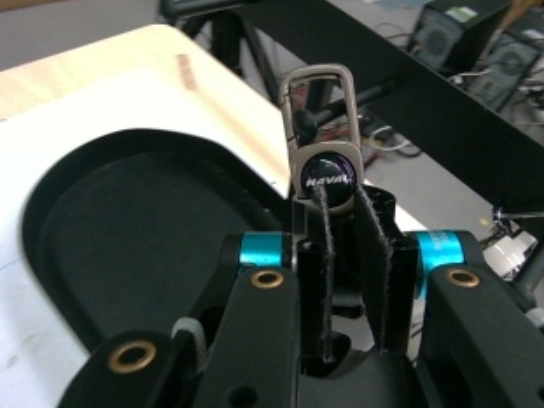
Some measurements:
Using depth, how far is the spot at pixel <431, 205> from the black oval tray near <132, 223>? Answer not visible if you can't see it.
Just about 41.6 in.
